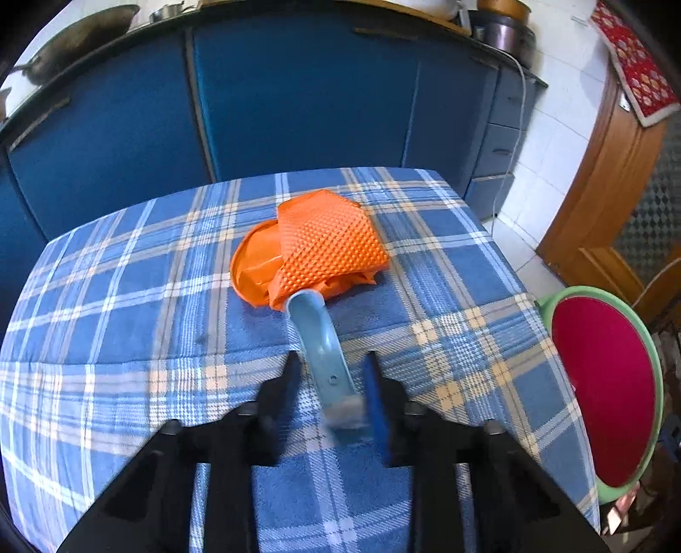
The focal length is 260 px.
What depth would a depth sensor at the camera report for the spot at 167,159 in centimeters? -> 34.4 cm
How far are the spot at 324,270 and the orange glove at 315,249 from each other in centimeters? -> 1.2 cm
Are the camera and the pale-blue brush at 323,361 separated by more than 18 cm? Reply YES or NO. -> NO
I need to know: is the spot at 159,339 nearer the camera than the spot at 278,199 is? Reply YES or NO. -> YES
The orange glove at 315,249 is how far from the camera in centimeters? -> 13.0 cm
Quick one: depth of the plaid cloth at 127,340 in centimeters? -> 13.2 cm
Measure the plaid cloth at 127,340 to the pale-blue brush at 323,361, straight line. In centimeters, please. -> 13.2 cm
